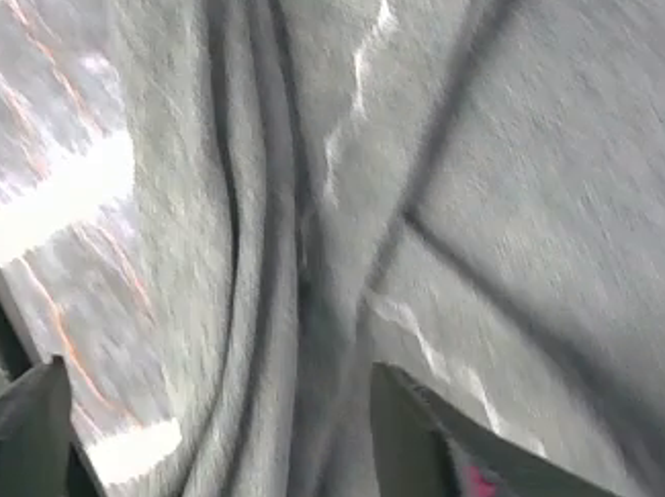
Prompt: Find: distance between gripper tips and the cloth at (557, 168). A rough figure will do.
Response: Roughly 0.09 m

